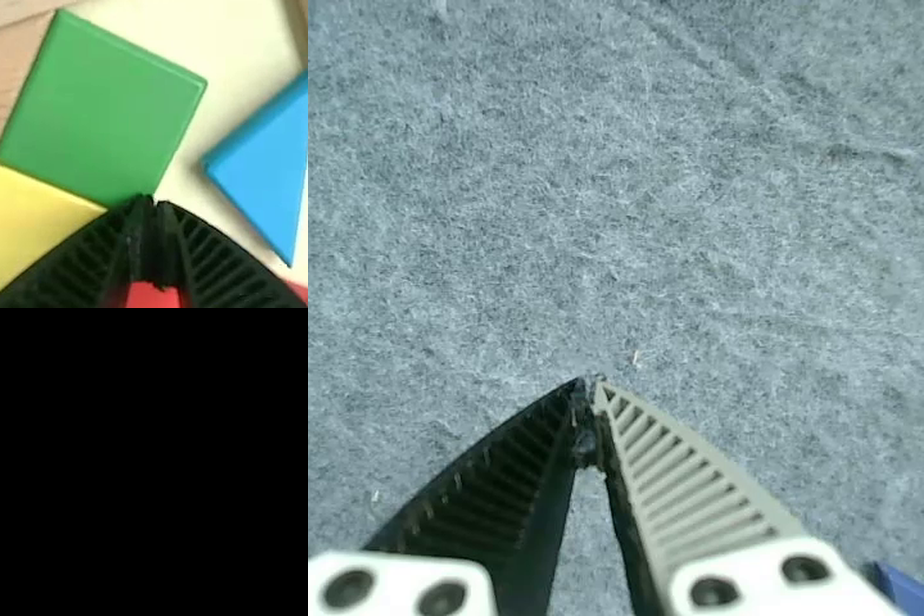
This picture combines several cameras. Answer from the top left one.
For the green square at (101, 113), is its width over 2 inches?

No

